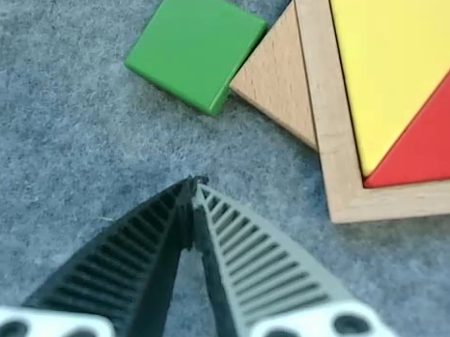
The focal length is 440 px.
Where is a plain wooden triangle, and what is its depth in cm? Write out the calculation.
Position in the image: (277, 77)
Opposite edges: (230, 87), (305, 75)
Size in pixels = sqrt((305 - 230)^2 + (87 - 75)^2) = 76 px
Actual size ≈ 2.4 cm
Depth = focal length * actual size / size in pixels = 440 * 2.4 / 76 = 13.9 cm
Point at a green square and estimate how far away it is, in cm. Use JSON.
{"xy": [197, 45], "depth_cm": 14.5}
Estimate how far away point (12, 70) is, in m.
0.176
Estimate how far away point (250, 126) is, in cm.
14.7
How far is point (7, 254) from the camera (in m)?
0.162
